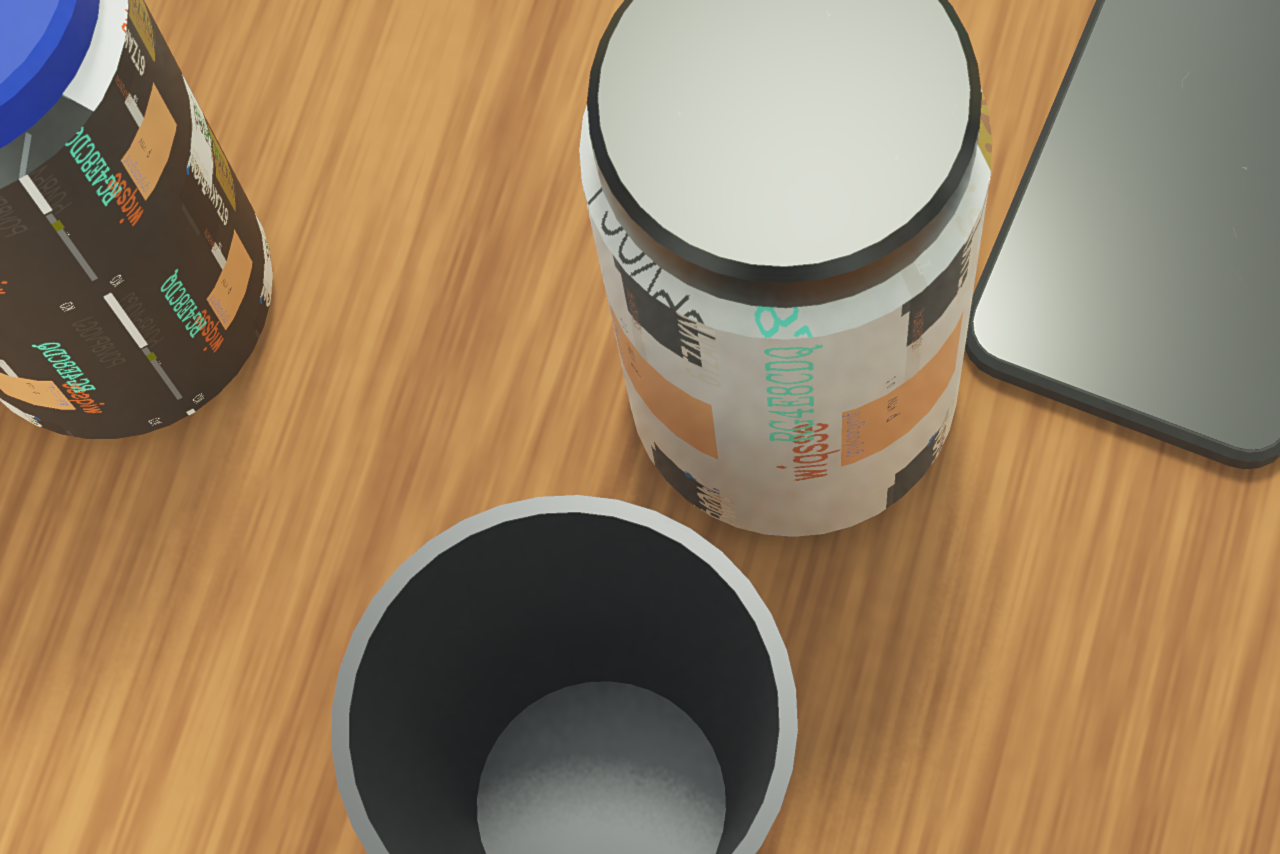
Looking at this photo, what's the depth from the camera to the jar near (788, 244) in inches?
16.0
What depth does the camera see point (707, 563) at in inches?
17.8
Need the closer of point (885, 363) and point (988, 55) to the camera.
point (885, 363)
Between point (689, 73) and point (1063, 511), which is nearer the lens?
point (689, 73)
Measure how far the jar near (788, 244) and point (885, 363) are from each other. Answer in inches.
1.9
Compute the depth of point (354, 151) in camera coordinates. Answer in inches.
22.6
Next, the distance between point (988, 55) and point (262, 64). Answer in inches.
6.2
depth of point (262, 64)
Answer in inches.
22.9
